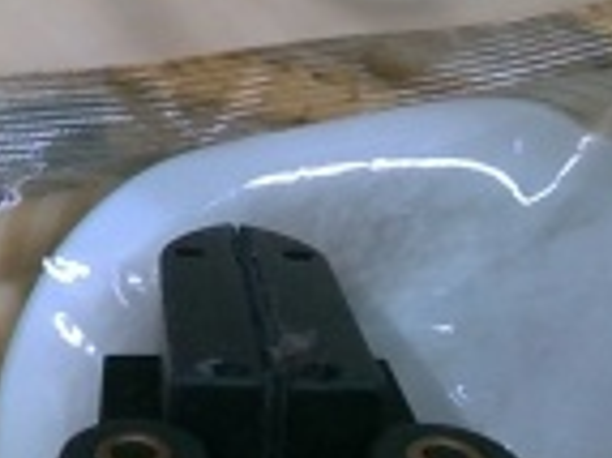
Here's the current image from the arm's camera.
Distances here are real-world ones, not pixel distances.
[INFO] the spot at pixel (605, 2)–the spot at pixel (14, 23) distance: 9.5 centimeters
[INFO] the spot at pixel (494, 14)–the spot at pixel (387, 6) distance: 1.6 centimeters
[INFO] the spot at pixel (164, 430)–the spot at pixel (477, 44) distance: 9.2 centimeters
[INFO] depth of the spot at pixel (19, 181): 12.7 centimeters
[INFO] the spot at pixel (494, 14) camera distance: 15.3 centimeters
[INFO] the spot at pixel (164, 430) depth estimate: 7.2 centimeters
